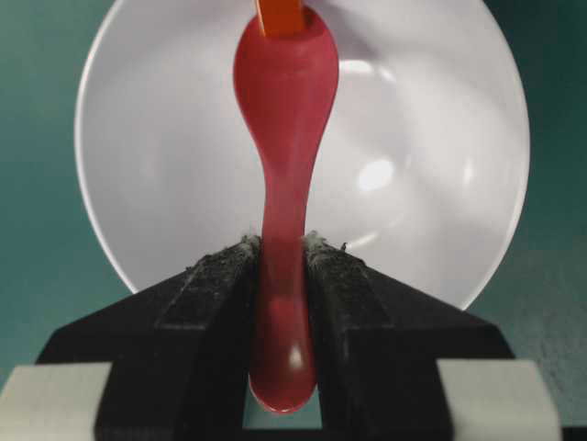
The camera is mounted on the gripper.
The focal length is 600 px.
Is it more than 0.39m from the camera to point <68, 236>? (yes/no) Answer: no
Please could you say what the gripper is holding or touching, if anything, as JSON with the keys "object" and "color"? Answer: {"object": "spoon", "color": "red"}
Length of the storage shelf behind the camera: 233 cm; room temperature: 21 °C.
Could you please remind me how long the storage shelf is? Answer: The storage shelf is 233 cm long.
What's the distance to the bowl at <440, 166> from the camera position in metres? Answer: 0.226
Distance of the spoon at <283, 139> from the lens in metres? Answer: 0.170
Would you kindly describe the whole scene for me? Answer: A white bowl sits on a dark green-teal surface, with a red spoon-shaped utensil stretching over it. Two black gripper fingers with pale parts at the sides reach in from the bottom, and something orange is at the top edge.
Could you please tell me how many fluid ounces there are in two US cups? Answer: There are 16 US fluid ounces in two US cups.
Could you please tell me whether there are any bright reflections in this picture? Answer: Yes, several bright glossy highlights.
